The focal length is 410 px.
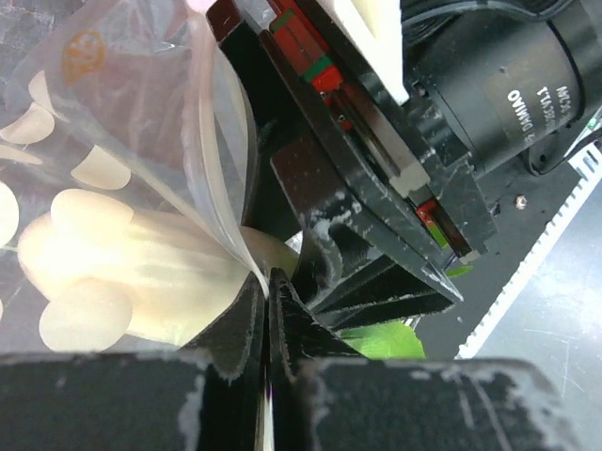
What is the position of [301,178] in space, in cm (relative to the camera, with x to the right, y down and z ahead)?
(0.0, -1.0, 8.9)

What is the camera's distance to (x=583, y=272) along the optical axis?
14.60 inches

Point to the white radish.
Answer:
(151, 272)

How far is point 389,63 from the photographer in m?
0.087

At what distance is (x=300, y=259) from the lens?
0.133 meters

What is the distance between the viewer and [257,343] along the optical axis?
0.084 metres

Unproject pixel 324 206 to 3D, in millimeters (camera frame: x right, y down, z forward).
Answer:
(5, -4, 85)

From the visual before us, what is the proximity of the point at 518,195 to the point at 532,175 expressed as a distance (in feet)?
0.078

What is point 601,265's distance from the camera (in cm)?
37.8

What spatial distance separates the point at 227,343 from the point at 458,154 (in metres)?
0.067

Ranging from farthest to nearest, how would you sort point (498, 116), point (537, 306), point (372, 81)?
1. point (537, 306)
2. point (498, 116)
3. point (372, 81)

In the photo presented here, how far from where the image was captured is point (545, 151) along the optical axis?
34.9 centimetres

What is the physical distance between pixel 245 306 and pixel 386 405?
77 mm

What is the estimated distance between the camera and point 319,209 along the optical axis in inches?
3.35

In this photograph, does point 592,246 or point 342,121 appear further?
point 592,246

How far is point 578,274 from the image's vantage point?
1.210 feet

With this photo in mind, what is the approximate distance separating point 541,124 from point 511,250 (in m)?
0.261

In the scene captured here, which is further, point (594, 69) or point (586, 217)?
point (586, 217)
